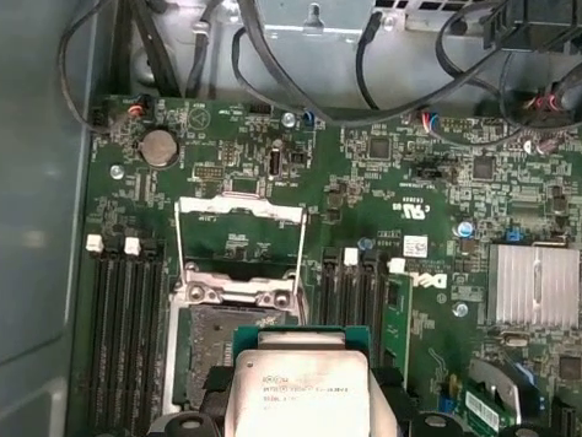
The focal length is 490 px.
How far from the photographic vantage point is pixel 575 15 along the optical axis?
0.200m

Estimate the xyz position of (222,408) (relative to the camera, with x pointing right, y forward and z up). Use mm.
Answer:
(-18, 130, -50)

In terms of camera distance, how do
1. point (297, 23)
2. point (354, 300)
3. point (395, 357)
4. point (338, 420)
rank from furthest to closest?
point (354, 300)
point (395, 357)
point (297, 23)
point (338, 420)

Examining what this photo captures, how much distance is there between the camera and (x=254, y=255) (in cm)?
27.0

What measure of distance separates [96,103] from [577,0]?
0.240 metres

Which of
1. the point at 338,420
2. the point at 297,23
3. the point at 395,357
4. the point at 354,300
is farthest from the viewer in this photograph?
the point at 354,300

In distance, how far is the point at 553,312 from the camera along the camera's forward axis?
0.262 m

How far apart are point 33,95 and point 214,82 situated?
10.6cm

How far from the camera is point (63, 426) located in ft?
0.871

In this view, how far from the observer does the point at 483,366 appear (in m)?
0.234

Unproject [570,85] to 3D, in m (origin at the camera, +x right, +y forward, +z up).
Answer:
(0.149, 0.260, 0.071)

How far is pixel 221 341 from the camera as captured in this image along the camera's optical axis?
0.264m

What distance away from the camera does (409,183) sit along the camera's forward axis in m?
0.272

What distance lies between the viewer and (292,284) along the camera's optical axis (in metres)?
0.259

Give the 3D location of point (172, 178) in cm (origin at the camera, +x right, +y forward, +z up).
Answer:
(-6.6, 27.0, 2.2)

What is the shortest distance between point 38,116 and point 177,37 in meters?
0.108

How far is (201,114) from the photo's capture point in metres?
0.271

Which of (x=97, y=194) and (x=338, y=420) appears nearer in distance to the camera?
(x=338, y=420)

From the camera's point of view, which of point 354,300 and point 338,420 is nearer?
point 338,420

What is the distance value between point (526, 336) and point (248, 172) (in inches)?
6.92

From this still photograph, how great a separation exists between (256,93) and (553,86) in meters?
0.162

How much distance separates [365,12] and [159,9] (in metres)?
0.152

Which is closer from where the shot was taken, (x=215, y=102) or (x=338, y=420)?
(x=338, y=420)
